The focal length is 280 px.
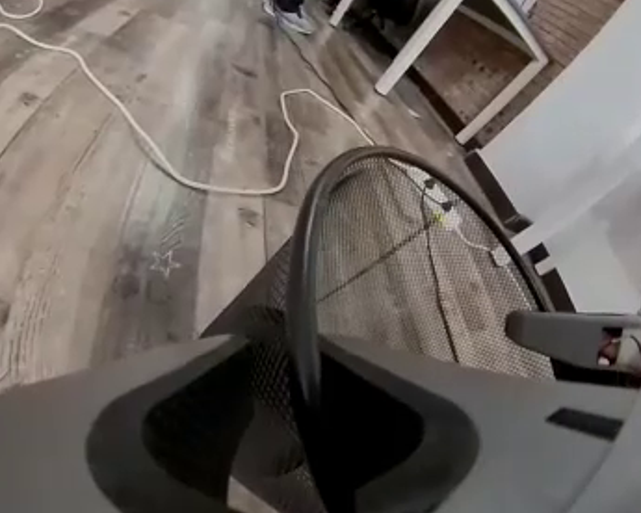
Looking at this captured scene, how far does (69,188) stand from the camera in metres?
0.260

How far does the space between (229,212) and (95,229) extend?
0.189m

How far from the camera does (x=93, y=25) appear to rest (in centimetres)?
37.7

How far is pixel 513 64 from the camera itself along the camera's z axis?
129.4cm

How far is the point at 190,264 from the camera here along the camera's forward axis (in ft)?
1.081

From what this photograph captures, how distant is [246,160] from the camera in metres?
0.470

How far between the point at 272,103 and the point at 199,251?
47.3cm

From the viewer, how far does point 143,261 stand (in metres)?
0.294

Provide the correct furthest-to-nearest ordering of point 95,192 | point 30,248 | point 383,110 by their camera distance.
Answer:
point 383,110
point 95,192
point 30,248

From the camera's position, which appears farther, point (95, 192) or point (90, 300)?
point (95, 192)

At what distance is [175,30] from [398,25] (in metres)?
2.463

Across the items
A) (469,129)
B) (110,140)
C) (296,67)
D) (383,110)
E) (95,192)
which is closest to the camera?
(95,192)

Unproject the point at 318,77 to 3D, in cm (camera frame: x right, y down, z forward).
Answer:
(1.0, -65.8, 89.9)

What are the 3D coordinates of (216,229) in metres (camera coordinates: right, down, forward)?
(-0.146, -0.035, 0.375)

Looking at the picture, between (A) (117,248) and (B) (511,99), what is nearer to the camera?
(A) (117,248)

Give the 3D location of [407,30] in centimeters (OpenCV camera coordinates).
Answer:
(89.2, -201.4, 203.2)

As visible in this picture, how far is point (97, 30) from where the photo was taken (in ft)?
1.239

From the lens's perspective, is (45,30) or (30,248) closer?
(30,248)

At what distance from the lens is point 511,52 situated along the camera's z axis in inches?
50.73

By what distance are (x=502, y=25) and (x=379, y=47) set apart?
127.9 centimetres

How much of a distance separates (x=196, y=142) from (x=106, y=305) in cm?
30.7

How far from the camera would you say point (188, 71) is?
19.53 inches

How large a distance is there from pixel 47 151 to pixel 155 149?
160 millimetres
